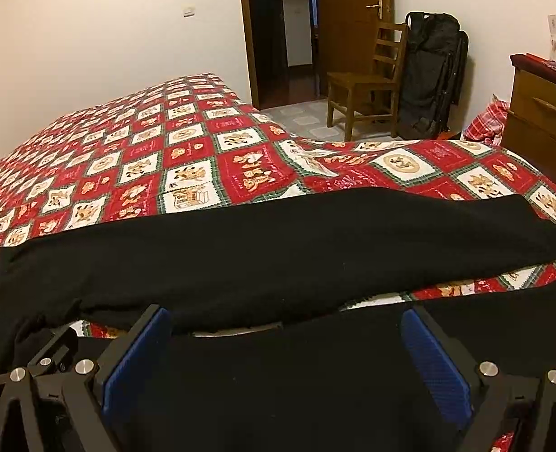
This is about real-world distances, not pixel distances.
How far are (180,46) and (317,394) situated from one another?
2.356m

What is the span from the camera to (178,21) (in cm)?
162.7

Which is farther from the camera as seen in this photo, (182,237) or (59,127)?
(59,127)

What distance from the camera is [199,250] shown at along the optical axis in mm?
271

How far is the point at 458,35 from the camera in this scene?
101.9 cm

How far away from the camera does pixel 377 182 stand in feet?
1.070

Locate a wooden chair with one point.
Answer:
(366, 92)

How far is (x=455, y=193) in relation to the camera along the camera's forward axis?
311 mm

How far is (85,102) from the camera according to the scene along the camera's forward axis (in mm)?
1633

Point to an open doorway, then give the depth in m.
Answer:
[278, 20], 3.082 m

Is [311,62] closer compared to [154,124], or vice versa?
[154,124]

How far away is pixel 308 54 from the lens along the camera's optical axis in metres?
3.623

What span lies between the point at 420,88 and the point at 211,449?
1.848 m

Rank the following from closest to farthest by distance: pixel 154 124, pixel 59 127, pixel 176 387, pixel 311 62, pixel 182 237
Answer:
1. pixel 176 387
2. pixel 182 237
3. pixel 154 124
4. pixel 59 127
5. pixel 311 62

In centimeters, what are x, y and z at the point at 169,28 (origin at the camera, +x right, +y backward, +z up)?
(-85.0, -163.8, 152.7)

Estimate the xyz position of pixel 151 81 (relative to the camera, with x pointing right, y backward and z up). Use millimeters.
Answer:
(-1008, -1823, 1138)

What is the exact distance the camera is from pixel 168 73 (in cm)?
185.0

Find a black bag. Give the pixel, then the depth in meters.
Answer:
[432, 74], 1.272 meters

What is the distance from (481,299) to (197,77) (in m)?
1.280

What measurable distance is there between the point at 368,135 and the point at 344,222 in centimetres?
175.5
